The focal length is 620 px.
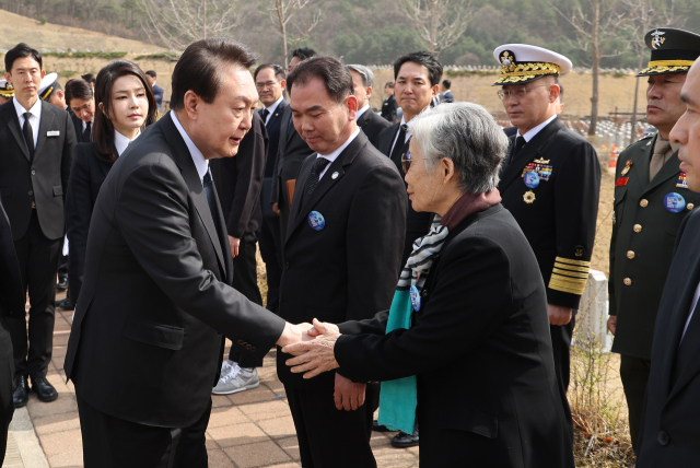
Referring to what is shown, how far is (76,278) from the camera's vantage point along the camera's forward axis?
13.6ft

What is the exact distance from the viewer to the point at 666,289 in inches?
66.4

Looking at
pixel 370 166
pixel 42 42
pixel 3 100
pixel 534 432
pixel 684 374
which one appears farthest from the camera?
pixel 42 42

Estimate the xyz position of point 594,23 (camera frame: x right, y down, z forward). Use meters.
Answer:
(9.32, -8.02, 23.72)

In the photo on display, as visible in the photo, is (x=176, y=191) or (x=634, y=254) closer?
(x=176, y=191)

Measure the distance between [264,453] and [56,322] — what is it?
3.37 meters

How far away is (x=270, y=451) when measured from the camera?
11.7ft

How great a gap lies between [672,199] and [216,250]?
6.95 ft

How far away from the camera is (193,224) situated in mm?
2088

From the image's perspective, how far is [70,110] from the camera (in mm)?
8555

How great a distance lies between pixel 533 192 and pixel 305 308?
4.63 ft

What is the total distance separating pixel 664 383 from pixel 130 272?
1.59 meters

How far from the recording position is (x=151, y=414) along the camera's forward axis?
209 centimetres

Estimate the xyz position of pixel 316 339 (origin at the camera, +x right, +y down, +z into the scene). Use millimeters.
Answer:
(-119, 378, 2229)

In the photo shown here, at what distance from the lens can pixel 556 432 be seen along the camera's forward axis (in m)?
1.91

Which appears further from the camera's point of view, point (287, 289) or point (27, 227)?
point (27, 227)

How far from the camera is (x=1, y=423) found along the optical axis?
241 centimetres

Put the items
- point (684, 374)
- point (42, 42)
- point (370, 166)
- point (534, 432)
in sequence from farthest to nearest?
1. point (42, 42)
2. point (370, 166)
3. point (534, 432)
4. point (684, 374)

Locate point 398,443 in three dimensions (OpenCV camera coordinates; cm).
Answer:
(28, 121, 359)

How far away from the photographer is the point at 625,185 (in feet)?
10.6

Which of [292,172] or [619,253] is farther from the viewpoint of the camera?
[292,172]

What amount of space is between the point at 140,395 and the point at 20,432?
2251mm

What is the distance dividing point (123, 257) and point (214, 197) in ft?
1.56
